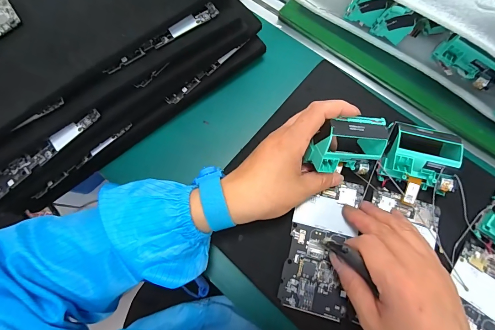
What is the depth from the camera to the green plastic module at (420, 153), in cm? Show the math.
Edges: (384, 151), (460, 168)
Real size across the view ≈ 7.9 cm
Apparent size = √((460 − 384)² + (168 − 151)²) = 78 px
Focal length ≈ 290 px
Distance = focal length × real size / apparent size = 290 × 7.9 / 78 = 29.4 cm
